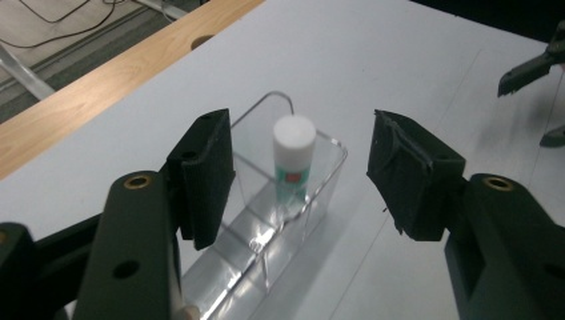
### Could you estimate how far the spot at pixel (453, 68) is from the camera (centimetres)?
About 35.5 centimetres.

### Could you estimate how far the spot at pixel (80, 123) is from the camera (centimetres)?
About 32.7 centimetres.

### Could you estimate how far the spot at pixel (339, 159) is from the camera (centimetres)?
About 18.0 centimetres.

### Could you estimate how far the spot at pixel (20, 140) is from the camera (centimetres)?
About 31.2 centimetres.

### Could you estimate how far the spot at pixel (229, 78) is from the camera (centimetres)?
About 33.9 centimetres.

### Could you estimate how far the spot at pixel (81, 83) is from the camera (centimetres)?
About 36.3 centimetres.

